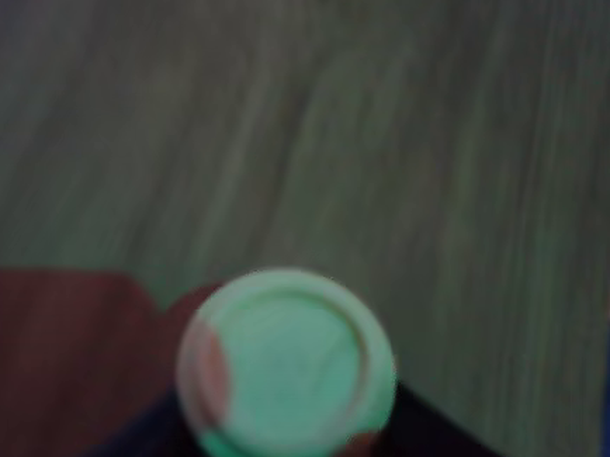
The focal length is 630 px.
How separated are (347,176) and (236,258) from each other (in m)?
0.039

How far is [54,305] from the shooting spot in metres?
0.137

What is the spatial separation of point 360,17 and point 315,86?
0.099 feet

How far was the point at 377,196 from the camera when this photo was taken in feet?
0.552

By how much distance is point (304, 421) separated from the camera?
0.280ft

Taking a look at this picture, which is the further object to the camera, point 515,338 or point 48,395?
point 515,338

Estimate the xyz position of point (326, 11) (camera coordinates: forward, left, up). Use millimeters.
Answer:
(189, -6, 63)

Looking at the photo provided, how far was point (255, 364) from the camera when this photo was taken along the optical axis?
0.291ft

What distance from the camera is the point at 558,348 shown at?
0.536ft

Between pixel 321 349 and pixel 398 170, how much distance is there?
0.091 metres

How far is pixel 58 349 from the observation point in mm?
133

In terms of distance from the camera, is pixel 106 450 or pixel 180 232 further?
pixel 180 232

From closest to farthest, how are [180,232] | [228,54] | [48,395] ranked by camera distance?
[48,395] < [180,232] < [228,54]

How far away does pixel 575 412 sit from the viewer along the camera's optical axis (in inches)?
6.20

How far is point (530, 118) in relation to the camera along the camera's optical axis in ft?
0.628

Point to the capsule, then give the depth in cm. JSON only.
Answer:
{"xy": [287, 376], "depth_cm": 8.8}

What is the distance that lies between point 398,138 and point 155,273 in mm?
77

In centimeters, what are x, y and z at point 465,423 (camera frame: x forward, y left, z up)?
(15.0, -3.7, -4.5)
